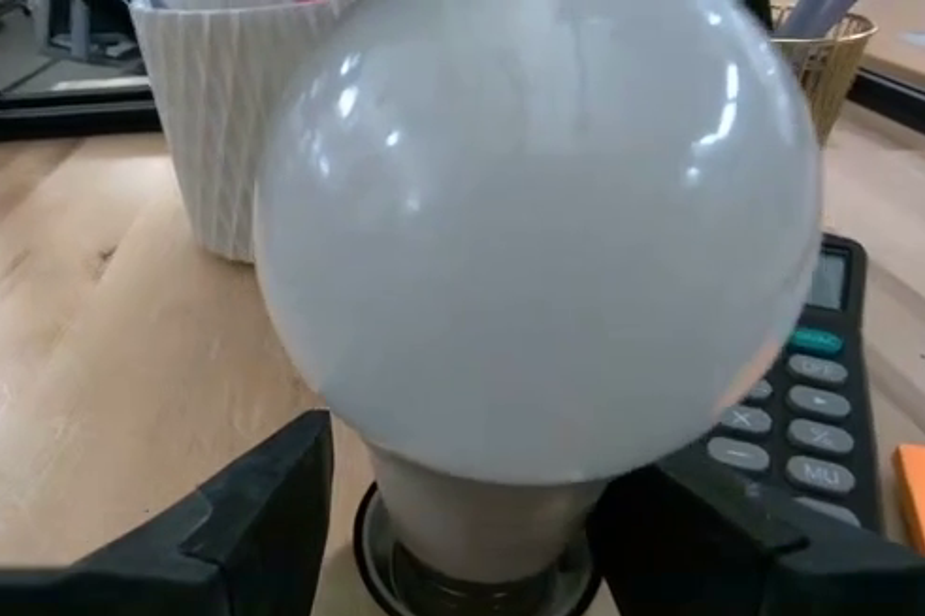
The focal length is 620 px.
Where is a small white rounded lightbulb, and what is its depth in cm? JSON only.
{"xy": [543, 245], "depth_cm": 5.2}
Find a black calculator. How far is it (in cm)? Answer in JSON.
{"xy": [824, 407], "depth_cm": 18.2}
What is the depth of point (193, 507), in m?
0.07
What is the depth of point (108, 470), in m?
0.21
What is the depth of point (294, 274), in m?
0.06
